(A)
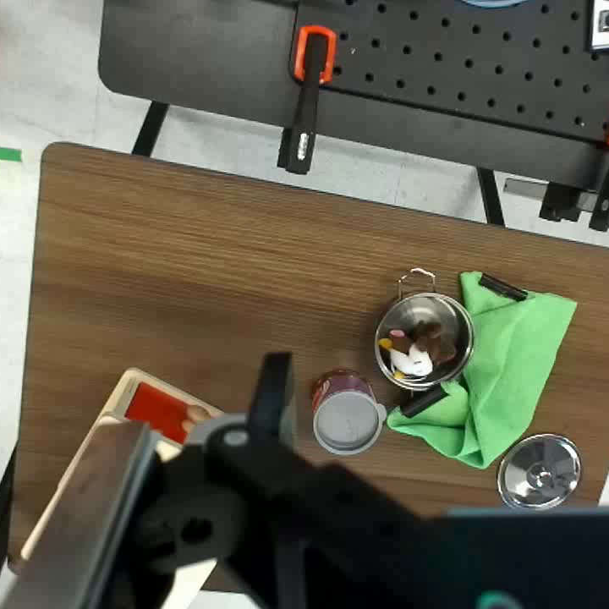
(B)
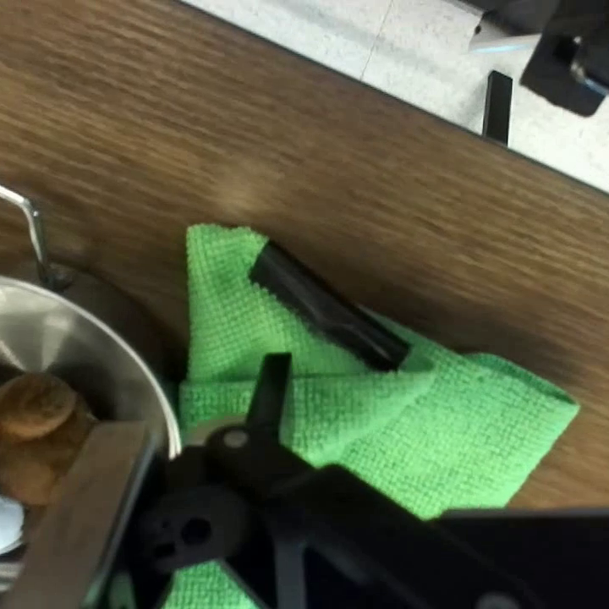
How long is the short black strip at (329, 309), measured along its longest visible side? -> about 5.1 cm
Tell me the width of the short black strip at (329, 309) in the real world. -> about 1.3 cm
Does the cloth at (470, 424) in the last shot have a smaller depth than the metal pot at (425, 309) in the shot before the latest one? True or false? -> true
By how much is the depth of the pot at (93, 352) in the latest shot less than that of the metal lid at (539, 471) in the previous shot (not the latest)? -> 49.8 cm
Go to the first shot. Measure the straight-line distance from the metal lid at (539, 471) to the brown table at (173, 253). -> about 45.0 cm
